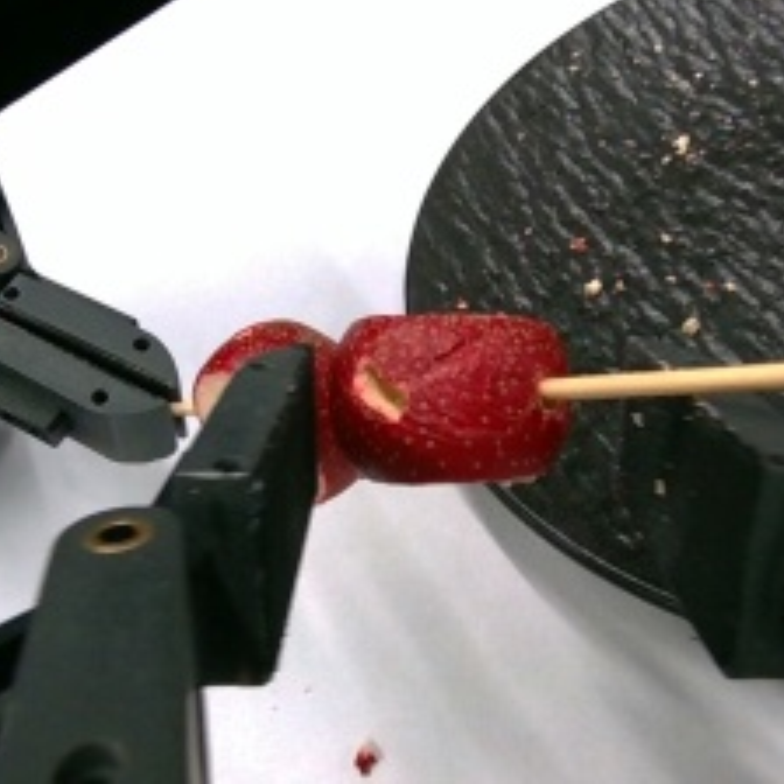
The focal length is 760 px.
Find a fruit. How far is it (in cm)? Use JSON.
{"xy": [442, 411], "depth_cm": 9.3}
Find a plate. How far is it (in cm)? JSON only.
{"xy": [708, 180], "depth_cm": 19.4}
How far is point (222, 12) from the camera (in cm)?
42.5
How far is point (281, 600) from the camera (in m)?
0.078
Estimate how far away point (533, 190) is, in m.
0.209
